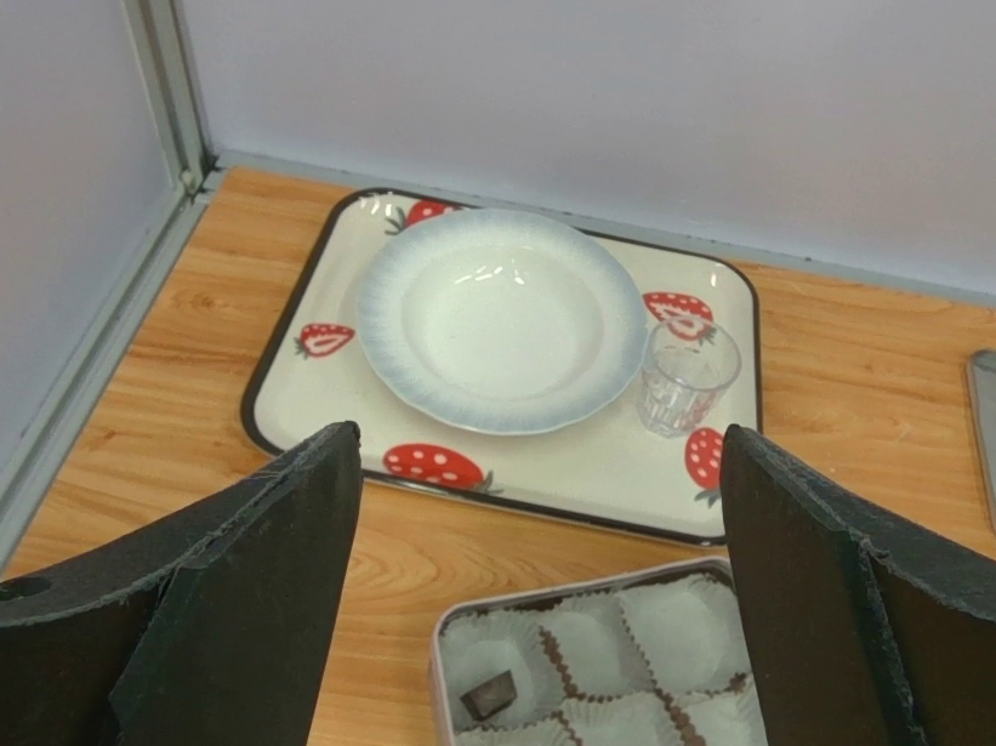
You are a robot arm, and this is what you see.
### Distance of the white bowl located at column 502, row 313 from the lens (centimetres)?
59.7

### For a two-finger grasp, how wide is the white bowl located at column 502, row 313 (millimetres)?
206

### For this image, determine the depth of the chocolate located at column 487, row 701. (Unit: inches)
16.4

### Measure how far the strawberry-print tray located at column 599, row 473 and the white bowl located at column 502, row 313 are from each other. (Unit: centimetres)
14.3

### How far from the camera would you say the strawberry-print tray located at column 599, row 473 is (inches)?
21.3

